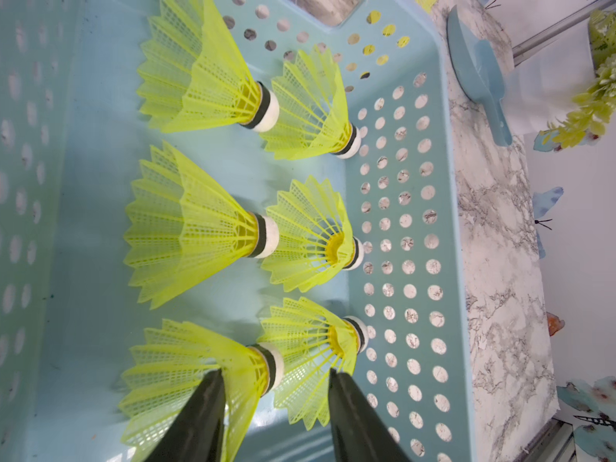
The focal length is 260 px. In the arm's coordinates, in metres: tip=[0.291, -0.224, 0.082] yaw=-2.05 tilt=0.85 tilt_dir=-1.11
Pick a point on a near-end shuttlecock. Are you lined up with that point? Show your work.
Near-end shuttlecock: at (319, 249)
Where the gripper would land if lowered vertically: (237, 361)
Offset right in the image ≈ 0.056 m
Offset up in the image ≈ 0.054 m
Image right, in the arm's axes = (cos(yaw), sin(yaw)) = (cos(-2.05), sin(-2.05)) = (-0.461, -0.887)
Image up, in the arm's axes = (-sin(yaw), cos(yaw)) = (0.887, -0.461)
Move = offset right * image right + offset up * image up = 0.056 * (-0.461, -0.887) + 0.054 * (0.887, -0.461) = (0.022, -0.075) m
Goal = tip + move = (0.291, -0.224) + (0.022, -0.075) = (0.313, -0.299) m
Length of the move = sqrt(0.022^2 + (-0.075)^2) = 0.078 m
Lined up (within 0.02 m)? 0.078 >= 0.02, so no
